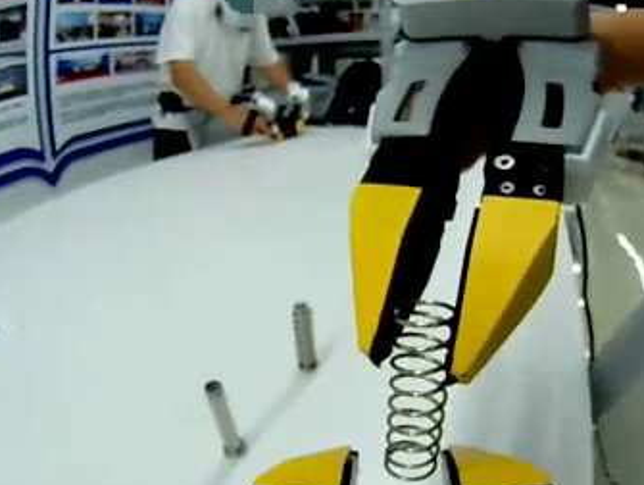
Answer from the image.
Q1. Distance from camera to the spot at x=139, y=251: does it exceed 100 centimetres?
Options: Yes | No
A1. No

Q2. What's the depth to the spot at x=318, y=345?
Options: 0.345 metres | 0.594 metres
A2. 0.345 metres

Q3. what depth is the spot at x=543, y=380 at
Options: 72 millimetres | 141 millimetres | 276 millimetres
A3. 276 millimetres

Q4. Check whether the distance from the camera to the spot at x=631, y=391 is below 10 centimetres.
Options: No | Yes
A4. No

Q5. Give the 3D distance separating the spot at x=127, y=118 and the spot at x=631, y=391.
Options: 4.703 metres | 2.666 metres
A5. 2.666 metres

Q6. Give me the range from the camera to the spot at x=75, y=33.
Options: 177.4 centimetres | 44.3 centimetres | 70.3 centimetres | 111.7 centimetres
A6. 177.4 centimetres

